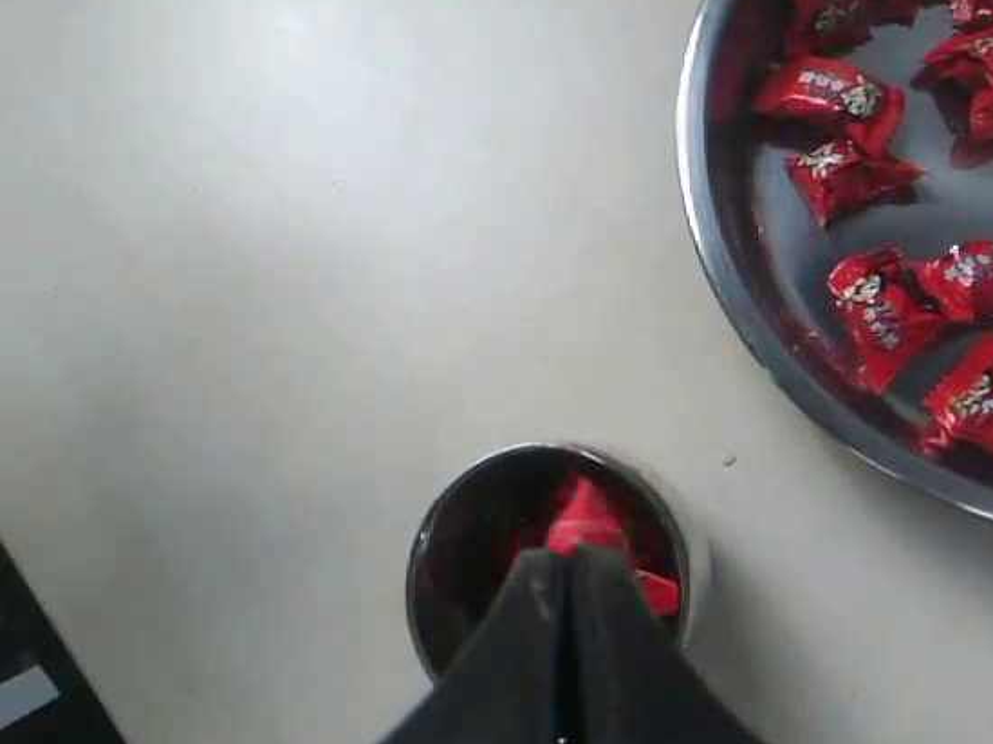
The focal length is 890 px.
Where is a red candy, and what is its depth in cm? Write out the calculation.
Location: (827, 96)
Opposite edges: (771, 76), (900, 123)
Span in pixels = √((900 - 771)² + (123 - 76)²) = 137 px
True span ≈ 4.3 cm
Depth = focal length · true span / span in pixels = 890 · 4.3 / 137 = 27.9 cm
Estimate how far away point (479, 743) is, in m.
0.072
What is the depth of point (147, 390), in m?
0.329
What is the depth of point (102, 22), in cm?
36.3
